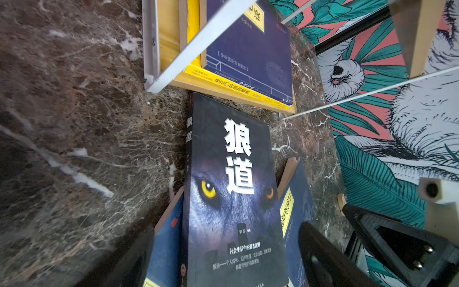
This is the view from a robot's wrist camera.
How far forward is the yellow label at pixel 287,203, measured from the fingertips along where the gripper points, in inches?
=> That'd be 5.7 inches.
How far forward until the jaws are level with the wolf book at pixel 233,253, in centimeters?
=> 3.8 centimeters forward.
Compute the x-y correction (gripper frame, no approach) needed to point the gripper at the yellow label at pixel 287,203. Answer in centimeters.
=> The gripper should go 11.5 centimeters to the right and 13.9 centimeters down.
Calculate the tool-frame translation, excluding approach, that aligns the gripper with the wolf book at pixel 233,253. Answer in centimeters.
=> To line the gripper up with the wolf book at pixel 233,253 in its own frame, it should move 1.0 centimeters to the right and 8.7 centimeters down.
